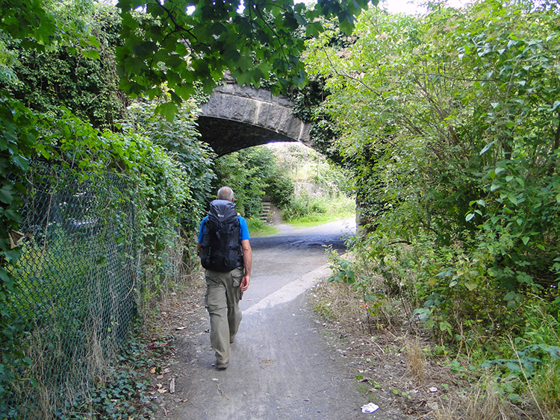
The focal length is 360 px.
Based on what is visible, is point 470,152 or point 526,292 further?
point 470,152

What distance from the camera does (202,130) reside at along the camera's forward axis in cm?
1339

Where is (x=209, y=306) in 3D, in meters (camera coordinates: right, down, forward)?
(-0.75, 1.03, 3.84)

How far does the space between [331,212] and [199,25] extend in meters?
25.2

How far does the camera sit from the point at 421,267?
4094 mm

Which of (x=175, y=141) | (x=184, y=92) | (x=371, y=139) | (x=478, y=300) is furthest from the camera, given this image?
(x=175, y=141)

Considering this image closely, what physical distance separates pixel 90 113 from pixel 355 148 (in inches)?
351

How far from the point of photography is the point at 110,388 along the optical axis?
322 cm

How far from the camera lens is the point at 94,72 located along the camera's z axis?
1041 centimetres

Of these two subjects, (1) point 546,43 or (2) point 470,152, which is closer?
(1) point 546,43

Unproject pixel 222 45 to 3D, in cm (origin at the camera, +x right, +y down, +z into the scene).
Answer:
(-41, -119, 260)

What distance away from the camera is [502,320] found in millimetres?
3439

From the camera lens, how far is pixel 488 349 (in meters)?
3.21

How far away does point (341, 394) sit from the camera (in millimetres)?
3234

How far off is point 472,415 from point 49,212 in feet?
10.8

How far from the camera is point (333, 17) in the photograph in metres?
2.75

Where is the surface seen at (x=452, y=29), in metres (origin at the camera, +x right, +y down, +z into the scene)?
(1.90, -1.99, 3.96)

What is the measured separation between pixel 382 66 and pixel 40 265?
13.1 ft

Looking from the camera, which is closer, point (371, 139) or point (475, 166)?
point (475, 166)

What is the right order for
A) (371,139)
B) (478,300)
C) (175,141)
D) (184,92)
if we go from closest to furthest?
1. (184,92)
2. (478,300)
3. (371,139)
4. (175,141)

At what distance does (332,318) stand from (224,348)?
190cm

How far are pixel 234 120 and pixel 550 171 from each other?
31.4ft

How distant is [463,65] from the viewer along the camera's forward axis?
3945mm
